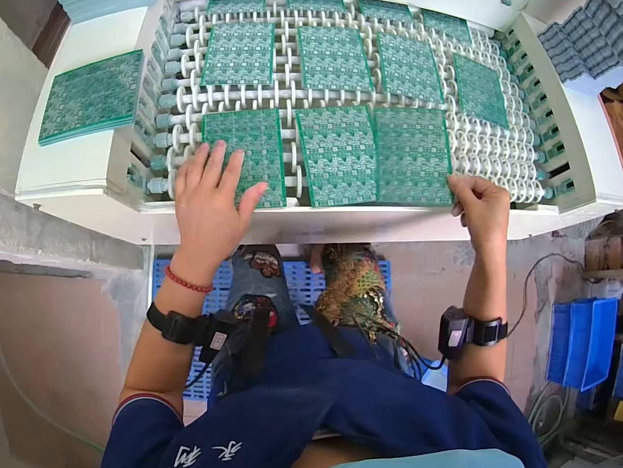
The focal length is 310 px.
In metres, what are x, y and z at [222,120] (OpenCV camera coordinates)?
(-0.116, -0.153, 0.389)

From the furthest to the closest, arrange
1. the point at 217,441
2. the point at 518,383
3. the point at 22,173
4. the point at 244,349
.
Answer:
the point at 518,383
the point at 244,349
the point at 22,173
the point at 217,441

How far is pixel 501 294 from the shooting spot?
0.345 metres

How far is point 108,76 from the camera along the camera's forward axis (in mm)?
277

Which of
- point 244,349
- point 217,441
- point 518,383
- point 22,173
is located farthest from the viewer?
point 518,383

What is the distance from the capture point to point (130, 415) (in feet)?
0.865

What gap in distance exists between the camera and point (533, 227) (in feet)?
2.313

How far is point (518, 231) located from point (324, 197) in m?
0.682

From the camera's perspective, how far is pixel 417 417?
0.236m

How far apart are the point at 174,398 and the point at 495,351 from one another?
43.0cm

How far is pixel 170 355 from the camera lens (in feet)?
1.085

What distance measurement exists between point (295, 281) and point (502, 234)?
102.1cm

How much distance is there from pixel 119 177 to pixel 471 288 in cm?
45.5

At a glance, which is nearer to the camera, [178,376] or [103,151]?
[103,151]

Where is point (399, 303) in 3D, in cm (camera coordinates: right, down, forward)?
(34.2, 26.0, 114.6)

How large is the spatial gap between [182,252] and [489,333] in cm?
40.0

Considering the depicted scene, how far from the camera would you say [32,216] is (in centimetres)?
51.6

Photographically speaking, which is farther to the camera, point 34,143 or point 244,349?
point 244,349

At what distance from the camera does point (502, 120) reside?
0.457 metres

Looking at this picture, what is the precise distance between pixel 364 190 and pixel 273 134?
139 mm

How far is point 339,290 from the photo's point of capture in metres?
0.656

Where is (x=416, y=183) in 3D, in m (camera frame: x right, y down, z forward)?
(0.139, -0.065, 0.392)

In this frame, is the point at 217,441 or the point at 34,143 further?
the point at 34,143
